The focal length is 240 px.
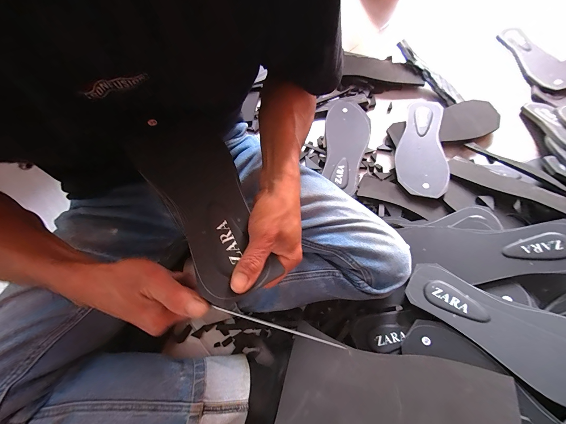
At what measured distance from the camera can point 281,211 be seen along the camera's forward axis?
240 mm

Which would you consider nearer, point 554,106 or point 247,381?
point 247,381

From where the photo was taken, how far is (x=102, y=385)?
1.000 ft

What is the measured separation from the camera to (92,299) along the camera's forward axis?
232 mm

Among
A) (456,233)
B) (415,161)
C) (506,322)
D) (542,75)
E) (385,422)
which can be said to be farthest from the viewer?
(542,75)

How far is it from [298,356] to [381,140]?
1.683 ft

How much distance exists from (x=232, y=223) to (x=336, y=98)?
0.50 meters

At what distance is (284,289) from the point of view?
0.38m

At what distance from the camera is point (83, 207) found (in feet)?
1.21

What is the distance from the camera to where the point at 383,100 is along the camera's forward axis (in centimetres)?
61.6

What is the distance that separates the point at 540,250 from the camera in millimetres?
355

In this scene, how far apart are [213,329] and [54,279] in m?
0.28

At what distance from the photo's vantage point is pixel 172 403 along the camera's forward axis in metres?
0.32

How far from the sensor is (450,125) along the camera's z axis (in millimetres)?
555

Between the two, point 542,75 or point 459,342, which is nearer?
point 459,342

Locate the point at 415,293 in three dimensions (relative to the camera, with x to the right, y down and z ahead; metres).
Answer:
(0.204, 0.125, 0.374)

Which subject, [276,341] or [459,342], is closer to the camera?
[459,342]

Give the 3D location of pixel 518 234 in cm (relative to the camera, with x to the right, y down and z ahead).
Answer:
(36.0, 3.5, 37.1)

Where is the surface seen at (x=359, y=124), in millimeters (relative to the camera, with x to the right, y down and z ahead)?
(178, -202, 563)

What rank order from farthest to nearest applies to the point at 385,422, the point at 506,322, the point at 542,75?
the point at 542,75
the point at 506,322
the point at 385,422

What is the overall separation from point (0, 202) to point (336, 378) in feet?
1.50

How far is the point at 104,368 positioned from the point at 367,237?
394 millimetres

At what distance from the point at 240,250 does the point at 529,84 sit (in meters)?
0.85
